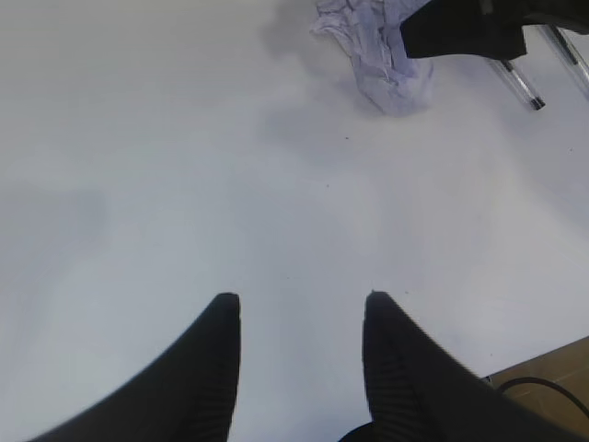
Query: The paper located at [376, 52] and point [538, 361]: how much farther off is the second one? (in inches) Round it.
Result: 2
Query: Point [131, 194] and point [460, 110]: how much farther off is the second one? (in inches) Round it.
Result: 2
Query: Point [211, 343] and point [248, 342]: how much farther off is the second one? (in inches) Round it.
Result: 9
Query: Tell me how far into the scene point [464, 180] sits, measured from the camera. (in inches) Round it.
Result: 14
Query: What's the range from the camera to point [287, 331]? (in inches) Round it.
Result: 13
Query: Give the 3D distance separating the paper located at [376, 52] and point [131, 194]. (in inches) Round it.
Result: 8
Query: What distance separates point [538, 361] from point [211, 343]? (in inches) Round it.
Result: 14
